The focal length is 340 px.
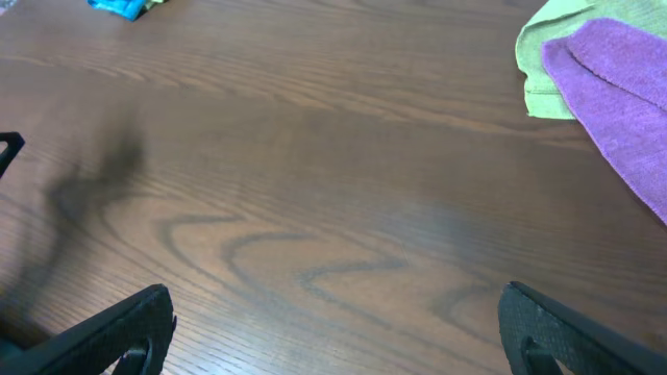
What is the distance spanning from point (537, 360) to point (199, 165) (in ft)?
1.437

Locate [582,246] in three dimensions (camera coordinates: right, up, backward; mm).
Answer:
(246, -59, -327)

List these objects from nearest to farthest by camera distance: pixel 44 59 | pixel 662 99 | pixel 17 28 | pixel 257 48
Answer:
pixel 662 99, pixel 257 48, pixel 44 59, pixel 17 28

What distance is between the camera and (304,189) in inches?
16.04

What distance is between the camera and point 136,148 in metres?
0.484

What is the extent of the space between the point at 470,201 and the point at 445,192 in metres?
0.028

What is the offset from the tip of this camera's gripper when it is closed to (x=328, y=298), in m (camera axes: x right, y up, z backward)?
(-0.001, -0.079, -0.249)

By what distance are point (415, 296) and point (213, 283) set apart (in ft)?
0.708

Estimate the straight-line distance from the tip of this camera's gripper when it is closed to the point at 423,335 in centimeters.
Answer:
25.8

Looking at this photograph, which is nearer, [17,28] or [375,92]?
[375,92]

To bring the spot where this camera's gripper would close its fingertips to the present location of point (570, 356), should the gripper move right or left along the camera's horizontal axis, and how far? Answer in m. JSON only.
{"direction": "right", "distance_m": 0.049}

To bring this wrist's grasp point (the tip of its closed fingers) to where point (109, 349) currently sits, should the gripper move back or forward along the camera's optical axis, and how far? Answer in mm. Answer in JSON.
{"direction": "back", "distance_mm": 25}

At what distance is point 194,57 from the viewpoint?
0.558 meters

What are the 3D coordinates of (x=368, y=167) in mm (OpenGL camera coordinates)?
(46, 23, -407)

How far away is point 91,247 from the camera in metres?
0.418

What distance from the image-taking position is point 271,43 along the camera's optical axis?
0.544 meters

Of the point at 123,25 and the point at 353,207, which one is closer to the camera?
the point at 353,207

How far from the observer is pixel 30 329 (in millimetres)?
380

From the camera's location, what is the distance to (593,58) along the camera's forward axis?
37.9 cm

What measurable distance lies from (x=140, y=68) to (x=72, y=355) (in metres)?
0.623

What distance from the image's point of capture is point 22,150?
0.521 metres

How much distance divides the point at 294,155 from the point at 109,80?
1.243 ft

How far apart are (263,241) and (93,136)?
13.31 inches

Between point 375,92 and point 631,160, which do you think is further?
point 375,92

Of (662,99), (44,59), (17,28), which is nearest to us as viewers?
(662,99)

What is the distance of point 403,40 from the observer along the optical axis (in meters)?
0.500

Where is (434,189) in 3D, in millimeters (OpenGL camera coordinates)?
(117, -3, -381)
